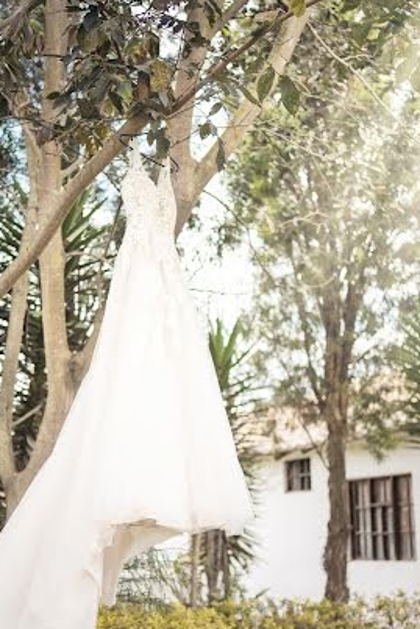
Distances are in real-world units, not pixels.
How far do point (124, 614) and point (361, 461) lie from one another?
8212mm

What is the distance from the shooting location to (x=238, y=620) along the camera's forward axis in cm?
654

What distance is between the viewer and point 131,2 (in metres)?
4.29

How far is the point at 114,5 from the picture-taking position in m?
4.10

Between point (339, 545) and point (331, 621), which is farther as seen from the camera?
point (339, 545)

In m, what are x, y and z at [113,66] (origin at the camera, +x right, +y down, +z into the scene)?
(-0.30, -0.77, 3.35)

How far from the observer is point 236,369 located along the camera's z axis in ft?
30.3

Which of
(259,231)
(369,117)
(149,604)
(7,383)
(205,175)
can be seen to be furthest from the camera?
(259,231)

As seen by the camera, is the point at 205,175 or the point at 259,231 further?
the point at 259,231

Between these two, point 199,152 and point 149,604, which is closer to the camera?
point 149,604

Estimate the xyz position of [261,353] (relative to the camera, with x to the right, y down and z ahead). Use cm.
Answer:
(56, 42, 1166)

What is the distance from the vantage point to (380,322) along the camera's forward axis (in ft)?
36.9

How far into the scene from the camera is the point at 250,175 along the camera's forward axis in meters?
10.2

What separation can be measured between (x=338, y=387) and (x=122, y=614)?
591 cm

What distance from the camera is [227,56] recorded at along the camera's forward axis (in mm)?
3602

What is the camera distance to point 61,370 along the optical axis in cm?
524

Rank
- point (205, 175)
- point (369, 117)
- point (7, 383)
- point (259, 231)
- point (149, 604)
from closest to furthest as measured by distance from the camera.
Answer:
1. point (205, 175)
2. point (7, 383)
3. point (149, 604)
4. point (369, 117)
5. point (259, 231)

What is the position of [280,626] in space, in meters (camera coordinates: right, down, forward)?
(0.42, 1.86, 6.36)

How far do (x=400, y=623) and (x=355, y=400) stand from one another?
482 centimetres

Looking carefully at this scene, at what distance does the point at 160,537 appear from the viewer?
3.50 m

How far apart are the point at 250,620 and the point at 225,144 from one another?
10.1 ft

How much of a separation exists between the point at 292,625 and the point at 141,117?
385cm

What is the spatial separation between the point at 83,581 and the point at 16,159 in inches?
208
